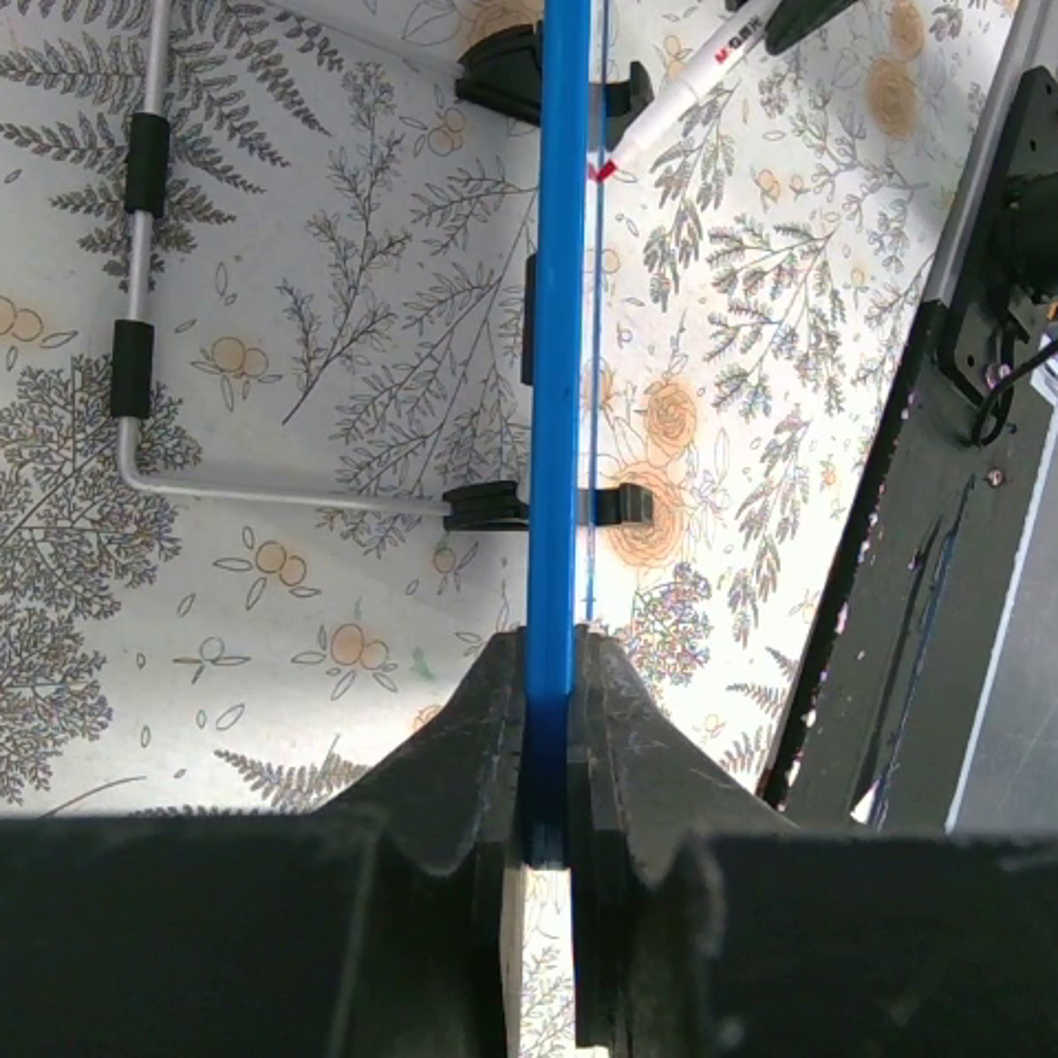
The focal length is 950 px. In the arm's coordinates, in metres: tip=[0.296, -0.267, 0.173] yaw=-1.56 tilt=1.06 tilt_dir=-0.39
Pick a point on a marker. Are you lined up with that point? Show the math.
Marker: at (730, 45)
Spot straight below the gripper: (256, 627)
Offset right in the image ≈ 0.093 m
Offset up in the image ≈ 0.161 m
Image right, in the arm's axes = (cos(yaw), sin(yaw)) = (cos(-1.56), sin(-1.56)) = (0.011, -1.000)
Image up, in the arm's axes = (-sin(yaw), cos(yaw)) = (1.000, 0.011)
Move = offset right · image right + offset up · image up = 0.093 · (0.011, -1.000) + 0.161 · (1.000, 0.011) = (0.162, -0.091) m
Goal = tip + move = (0.296, -0.267) + (0.162, -0.091) = (0.458, -0.358) m
Distance to move = √(0.162² + (-0.091)²) = 0.186 m
Lined up (within 0.02 m)? 0.186 ≥ 0.02, so no
